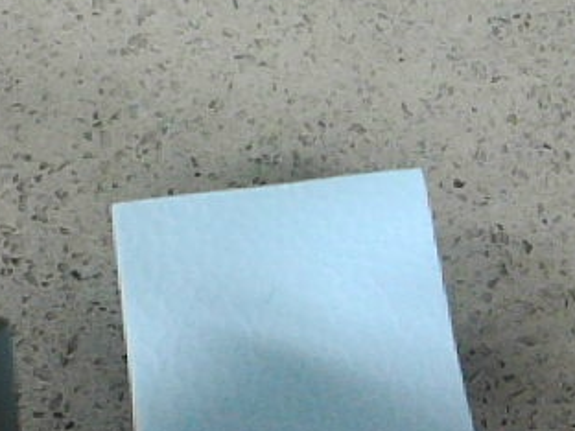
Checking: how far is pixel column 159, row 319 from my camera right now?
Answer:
16.0 cm
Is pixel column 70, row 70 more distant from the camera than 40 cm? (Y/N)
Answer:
N
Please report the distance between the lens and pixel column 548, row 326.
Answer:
23.5 cm
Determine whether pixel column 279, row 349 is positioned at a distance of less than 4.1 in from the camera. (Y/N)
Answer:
N
